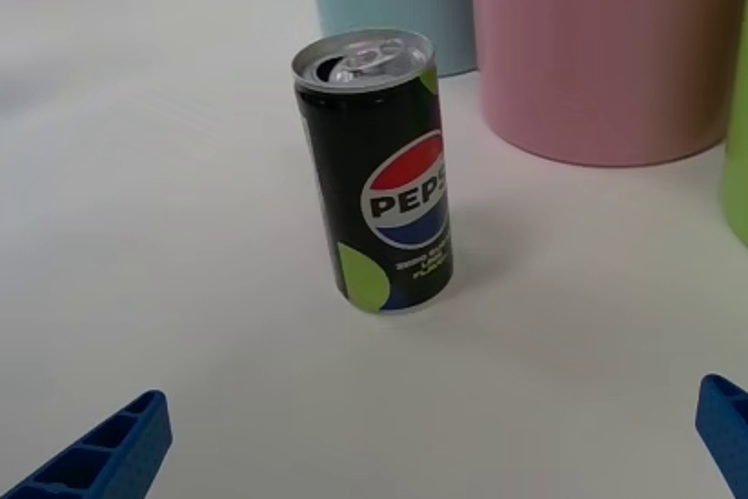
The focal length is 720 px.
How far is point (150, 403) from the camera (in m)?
0.139
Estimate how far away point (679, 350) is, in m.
0.264
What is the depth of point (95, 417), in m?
0.262
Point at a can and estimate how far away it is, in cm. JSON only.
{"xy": [374, 130], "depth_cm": 24.4}
